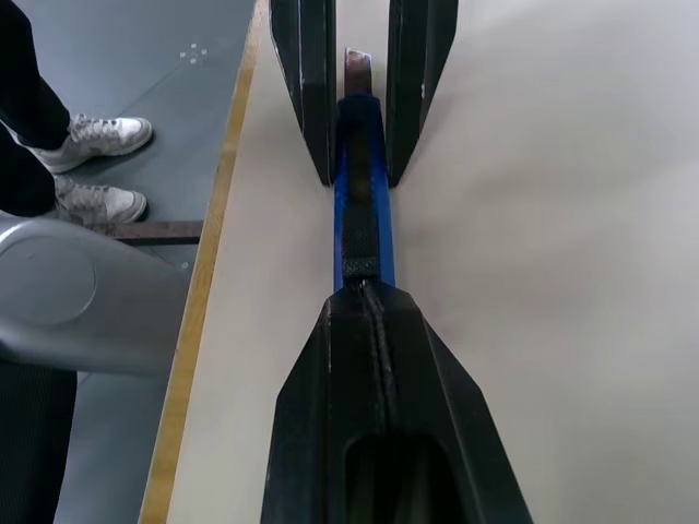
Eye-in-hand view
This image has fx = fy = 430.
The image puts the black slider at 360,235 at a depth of 104 mm.
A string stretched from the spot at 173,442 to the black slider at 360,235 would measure 66 mm.
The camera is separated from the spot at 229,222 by 129 mm.
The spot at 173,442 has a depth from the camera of 101 mm.
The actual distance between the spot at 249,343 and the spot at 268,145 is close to 64 mm.
